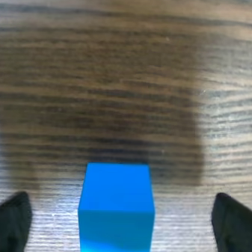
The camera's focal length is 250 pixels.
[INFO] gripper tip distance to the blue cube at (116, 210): 2.0 centimetres.
